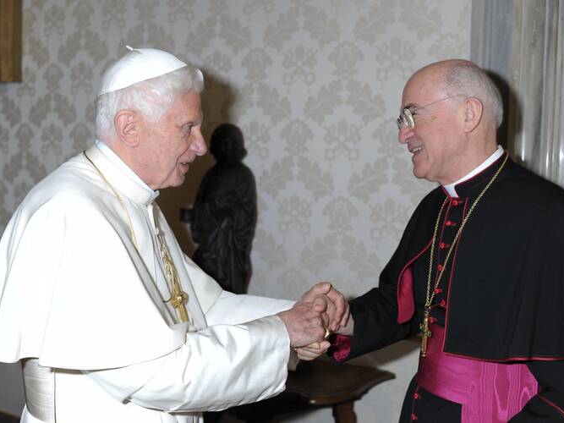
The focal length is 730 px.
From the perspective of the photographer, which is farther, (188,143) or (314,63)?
(314,63)

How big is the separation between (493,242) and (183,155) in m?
1.03

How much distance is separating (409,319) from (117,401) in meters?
1.11

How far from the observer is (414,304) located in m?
2.68

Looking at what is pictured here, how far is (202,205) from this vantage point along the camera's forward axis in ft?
13.3

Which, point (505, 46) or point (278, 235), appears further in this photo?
point (278, 235)

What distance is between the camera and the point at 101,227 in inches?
83.5

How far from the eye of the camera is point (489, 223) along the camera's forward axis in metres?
2.34

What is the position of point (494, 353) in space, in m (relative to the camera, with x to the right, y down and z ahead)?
(0.64, 0.42, 2.19)

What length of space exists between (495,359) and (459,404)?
0.75ft

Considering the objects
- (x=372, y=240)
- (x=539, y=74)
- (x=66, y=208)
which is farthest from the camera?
(x=372, y=240)

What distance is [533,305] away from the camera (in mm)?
2183

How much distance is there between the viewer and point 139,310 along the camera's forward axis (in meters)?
2.05

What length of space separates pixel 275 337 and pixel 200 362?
26cm

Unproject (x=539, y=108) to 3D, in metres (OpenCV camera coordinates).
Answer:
(1.14, -0.46, 3.23)

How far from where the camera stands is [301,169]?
4.07m

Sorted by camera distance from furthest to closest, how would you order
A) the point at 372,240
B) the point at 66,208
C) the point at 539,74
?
1. the point at 372,240
2. the point at 539,74
3. the point at 66,208

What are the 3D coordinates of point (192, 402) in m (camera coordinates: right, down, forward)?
(-0.25, 0.53, 2.05)

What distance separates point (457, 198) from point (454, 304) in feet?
1.30

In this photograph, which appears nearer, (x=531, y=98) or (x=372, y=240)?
(x=531, y=98)

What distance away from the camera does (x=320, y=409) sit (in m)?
4.07

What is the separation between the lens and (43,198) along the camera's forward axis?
2.17m

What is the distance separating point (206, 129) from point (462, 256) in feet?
7.73
